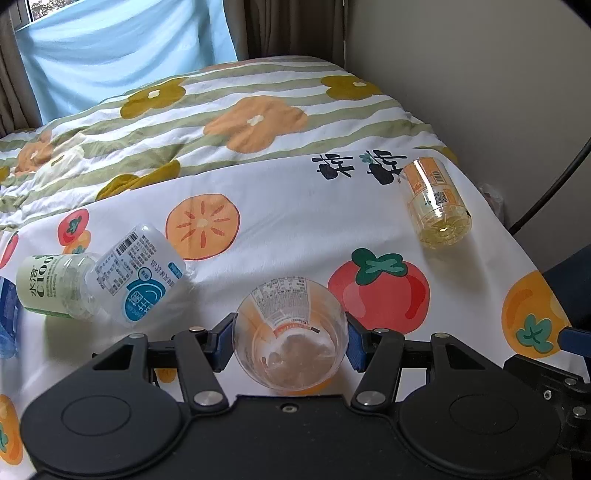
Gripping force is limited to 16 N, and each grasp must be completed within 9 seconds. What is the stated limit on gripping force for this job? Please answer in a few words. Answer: 16 N
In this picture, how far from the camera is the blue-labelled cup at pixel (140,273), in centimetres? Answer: approximately 18.5 centimeters
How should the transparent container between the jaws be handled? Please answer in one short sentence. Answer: It should be held with gentle, even pressure so that it is neither crushed nor dropped.
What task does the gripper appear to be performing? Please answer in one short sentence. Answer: The gripper appears to be grasping a clear container over a fruit-patterned cloth.
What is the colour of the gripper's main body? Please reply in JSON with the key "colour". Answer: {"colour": "black"}
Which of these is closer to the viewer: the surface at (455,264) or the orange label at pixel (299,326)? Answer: the orange label at pixel (299,326)
